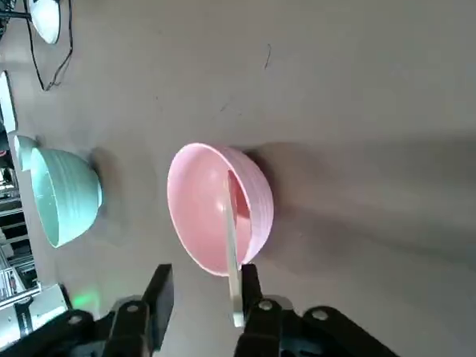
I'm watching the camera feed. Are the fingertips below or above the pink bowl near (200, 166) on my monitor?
below

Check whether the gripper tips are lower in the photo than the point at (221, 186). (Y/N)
Y

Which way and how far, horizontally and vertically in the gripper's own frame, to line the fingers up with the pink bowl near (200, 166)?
left 1.7 centimetres, up 3.7 centimetres

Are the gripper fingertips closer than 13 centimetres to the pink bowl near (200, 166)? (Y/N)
N

